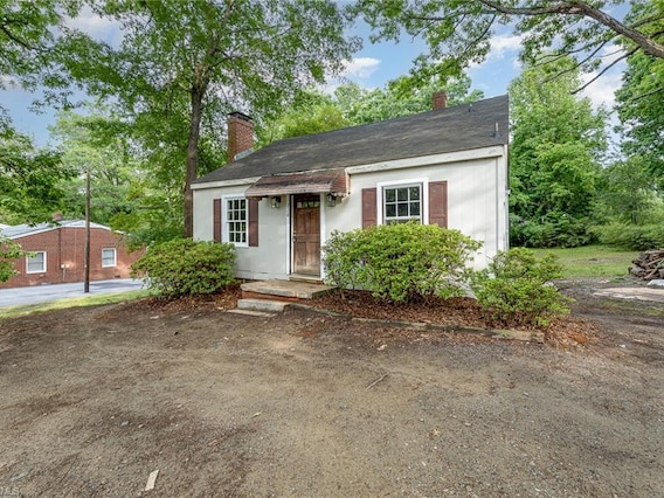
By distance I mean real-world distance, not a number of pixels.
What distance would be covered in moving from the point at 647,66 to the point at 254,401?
2169cm

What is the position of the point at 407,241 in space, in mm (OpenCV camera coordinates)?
(1270, -128, 5472)

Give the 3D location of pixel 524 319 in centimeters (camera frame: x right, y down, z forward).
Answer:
(271, 99, 453)

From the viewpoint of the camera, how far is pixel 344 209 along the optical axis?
7.57m

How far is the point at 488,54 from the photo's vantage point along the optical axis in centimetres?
1100

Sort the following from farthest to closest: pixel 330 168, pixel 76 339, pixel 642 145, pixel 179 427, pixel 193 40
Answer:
pixel 642 145 > pixel 193 40 > pixel 330 168 > pixel 76 339 > pixel 179 427

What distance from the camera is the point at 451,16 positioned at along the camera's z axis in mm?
9800

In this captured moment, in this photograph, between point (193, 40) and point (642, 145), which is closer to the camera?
point (193, 40)

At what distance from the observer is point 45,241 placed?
25.1 meters

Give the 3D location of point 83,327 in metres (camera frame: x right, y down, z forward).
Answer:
(-4.65, 1.48, 6.37)

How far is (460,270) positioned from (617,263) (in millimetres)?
9723

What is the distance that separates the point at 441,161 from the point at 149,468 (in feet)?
20.0

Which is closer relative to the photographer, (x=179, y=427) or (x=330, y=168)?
(x=179, y=427)

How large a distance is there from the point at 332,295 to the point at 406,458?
16.1ft

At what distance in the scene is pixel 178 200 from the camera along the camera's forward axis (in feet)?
45.6

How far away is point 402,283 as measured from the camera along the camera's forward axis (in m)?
5.39

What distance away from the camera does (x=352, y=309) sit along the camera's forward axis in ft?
20.0

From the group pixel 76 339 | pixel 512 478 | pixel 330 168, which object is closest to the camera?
pixel 512 478

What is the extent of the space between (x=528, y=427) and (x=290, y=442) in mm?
1826

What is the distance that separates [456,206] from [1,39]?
12345 millimetres

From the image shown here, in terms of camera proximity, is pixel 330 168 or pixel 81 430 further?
pixel 330 168

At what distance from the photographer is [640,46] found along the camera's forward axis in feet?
28.6

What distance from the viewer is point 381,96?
2741cm
